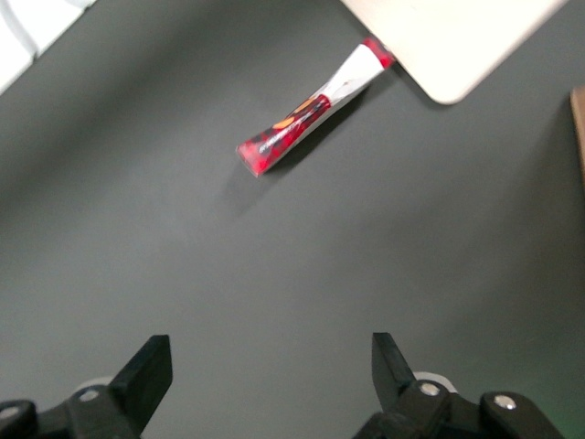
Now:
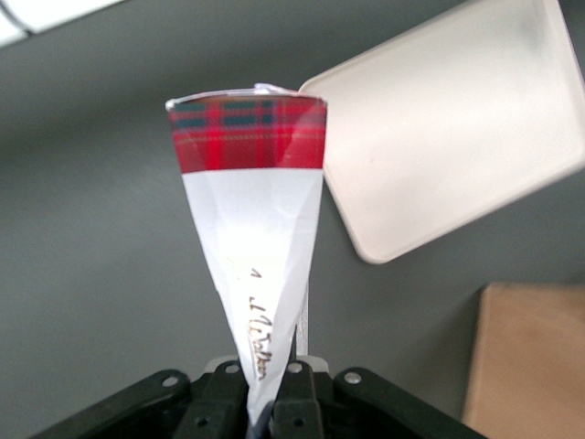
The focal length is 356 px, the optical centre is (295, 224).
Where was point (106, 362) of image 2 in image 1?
[242, 269]
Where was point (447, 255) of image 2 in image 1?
[523, 66]
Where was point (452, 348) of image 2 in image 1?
[561, 159]
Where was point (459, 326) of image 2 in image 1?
[561, 134]
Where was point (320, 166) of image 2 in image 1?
moved
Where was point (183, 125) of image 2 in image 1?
moved
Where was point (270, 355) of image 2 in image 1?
moved
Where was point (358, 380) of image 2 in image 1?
on the gripper
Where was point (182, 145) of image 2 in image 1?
moved
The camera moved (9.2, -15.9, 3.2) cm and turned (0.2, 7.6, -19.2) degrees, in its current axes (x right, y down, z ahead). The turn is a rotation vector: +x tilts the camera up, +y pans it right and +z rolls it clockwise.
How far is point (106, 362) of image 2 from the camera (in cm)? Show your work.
Match in image 1: (242, 269)
Lens distortion: small
Corrected for the turn = (242, 269) rotated by (-0.2, -7.6, 19.2) degrees = (181, 243)
Disparity in y = 243 - 362 = -119 px
Pixels from centre = 243 - 224 = 19 px
Depth = (focal length · move down - pixels from centre · move ahead) / disparity = (356 · (-15.9) - 19 · 3.2) / (-119) = (-5660.4 - 60.8) / (-119) = -5721.2 / (-119) = 48.1 cm
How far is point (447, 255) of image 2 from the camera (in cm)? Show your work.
Match in image 1: (523, 66)
Lens distortion: small
Corrected for the turn = (523, 66) rotated by (-0.2, -7.6, 19.2) degrees = (497, 149)
Disparity in y = 149 - 255 = -106 px
Pixels from centre = 149 - 224 = -75 px
Depth = (focal length · move down - pixels from centre · move ahead) / disparity = (356 · (-15.9) - (-75) · 3.2) / (-106) = (-5660.4 - (-240)) / (-106) = -5420.4 / (-106) = 51.1 cm
